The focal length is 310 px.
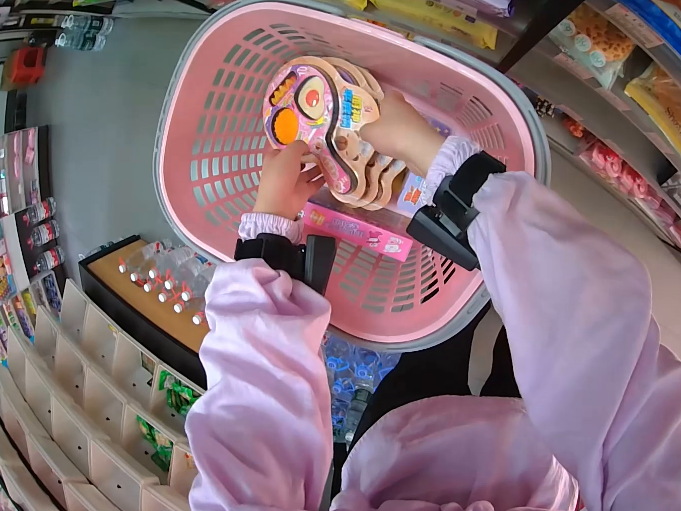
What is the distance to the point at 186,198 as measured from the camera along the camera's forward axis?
0.372 m

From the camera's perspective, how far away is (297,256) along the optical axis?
0.323 m

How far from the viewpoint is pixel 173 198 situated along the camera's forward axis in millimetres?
351

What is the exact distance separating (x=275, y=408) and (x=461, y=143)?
24.7 centimetres

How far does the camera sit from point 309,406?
219 millimetres

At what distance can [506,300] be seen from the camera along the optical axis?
157 millimetres

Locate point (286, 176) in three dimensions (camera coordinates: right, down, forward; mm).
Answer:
(-60, -85, 328)

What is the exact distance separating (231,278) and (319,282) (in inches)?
3.62

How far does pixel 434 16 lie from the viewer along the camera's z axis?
1.347ft

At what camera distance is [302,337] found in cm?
23.9

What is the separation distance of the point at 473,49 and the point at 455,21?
0.071 metres

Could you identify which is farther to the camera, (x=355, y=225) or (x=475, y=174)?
(x=355, y=225)

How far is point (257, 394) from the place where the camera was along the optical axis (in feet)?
0.719

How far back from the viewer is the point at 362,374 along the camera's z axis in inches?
38.15

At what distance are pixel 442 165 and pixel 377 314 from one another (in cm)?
20.9

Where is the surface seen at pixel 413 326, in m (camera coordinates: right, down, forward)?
(0.077, 0.076, 0.318)

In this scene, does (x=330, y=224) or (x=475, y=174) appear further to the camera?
(x=330, y=224)

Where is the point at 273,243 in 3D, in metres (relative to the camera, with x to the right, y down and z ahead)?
(-0.065, -0.011, 0.299)

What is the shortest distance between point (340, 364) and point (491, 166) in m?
0.953

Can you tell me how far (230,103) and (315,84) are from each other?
0.124m
